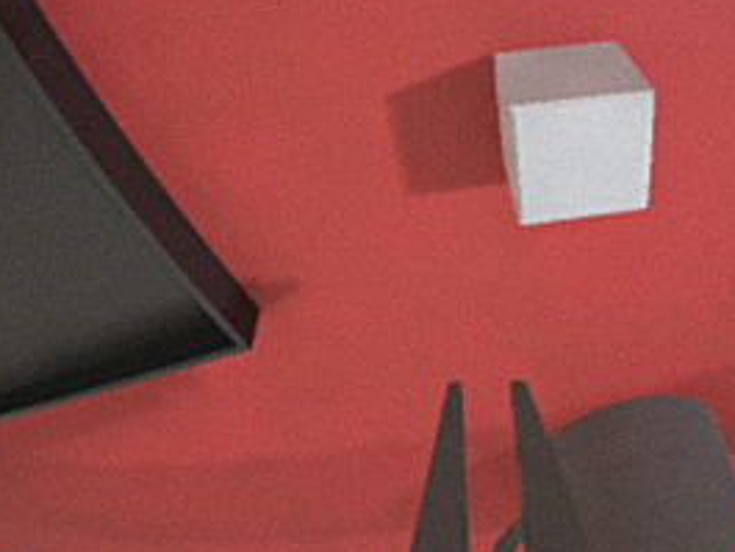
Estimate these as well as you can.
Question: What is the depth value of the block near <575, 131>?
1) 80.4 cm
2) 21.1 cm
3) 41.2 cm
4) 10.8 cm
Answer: 4

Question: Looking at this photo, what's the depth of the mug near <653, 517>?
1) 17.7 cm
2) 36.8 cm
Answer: 1

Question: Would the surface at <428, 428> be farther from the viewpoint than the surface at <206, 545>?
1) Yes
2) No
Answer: 2

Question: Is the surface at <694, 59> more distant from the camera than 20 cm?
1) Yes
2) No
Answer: 2

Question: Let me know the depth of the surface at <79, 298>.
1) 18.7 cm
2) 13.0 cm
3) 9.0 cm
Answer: 1

